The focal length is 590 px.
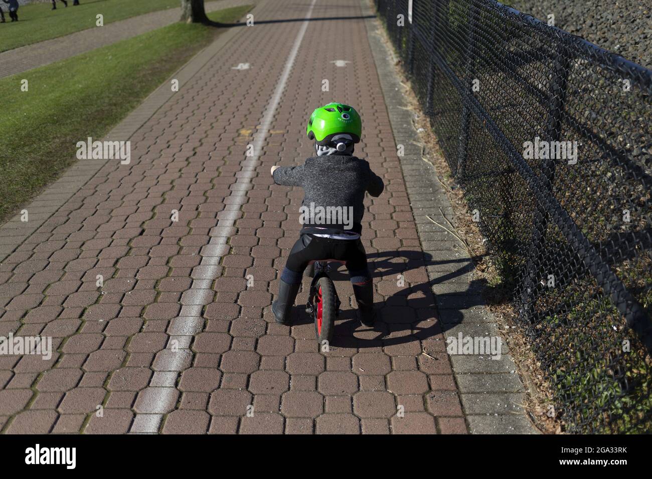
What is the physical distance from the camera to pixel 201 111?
34.3 feet

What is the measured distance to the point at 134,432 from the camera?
360 cm

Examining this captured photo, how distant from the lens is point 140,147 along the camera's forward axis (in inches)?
343

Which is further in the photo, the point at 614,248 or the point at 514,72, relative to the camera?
the point at 514,72

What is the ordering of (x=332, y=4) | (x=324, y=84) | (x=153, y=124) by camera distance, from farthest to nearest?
(x=332, y=4) → (x=324, y=84) → (x=153, y=124)

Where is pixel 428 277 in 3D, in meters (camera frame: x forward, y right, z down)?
(5.33, 0.93, 0.35)

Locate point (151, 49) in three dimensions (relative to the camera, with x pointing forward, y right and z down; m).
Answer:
(15.95, -4.74, -5.16)

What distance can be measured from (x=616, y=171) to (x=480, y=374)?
1709mm

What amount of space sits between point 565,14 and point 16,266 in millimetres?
11337

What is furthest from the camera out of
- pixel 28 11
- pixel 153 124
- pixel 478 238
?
pixel 28 11

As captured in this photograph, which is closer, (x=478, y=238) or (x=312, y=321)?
(x=312, y=321)

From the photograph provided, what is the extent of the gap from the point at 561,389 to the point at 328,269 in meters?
1.85

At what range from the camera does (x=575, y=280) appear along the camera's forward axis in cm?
441

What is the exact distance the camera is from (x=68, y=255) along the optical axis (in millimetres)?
5715

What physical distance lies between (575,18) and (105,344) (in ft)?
36.5

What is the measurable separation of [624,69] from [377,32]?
1647 cm

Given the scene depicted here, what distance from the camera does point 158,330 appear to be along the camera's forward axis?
4578 millimetres

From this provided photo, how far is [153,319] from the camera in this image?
4719mm

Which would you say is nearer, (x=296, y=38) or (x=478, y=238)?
(x=478, y=238)

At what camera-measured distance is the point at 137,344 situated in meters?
4.42

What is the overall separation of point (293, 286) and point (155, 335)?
1130mm

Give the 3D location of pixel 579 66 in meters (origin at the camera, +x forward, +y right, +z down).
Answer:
(3.90, 1.68, -1.14)

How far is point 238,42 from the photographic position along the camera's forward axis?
17.2 metres
